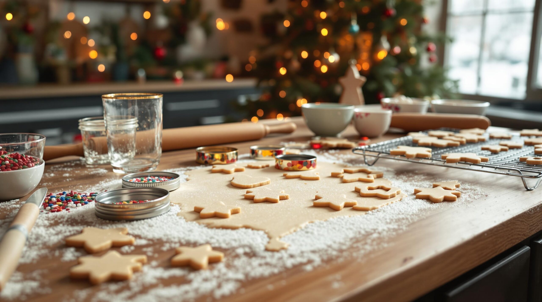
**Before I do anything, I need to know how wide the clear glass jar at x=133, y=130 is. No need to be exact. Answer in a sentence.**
That'd be about 0.08 metres.

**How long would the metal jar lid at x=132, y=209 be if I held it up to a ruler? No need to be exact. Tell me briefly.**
0.08 metres end to end.

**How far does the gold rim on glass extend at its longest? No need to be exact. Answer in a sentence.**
I'd say 0.08 metres.

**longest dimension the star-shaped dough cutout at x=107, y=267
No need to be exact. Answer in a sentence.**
It's 0.07 metres long.

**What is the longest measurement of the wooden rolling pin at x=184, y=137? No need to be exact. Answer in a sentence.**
I make the wooden rolling pin at x=184, y=137 about 0.43 metres.

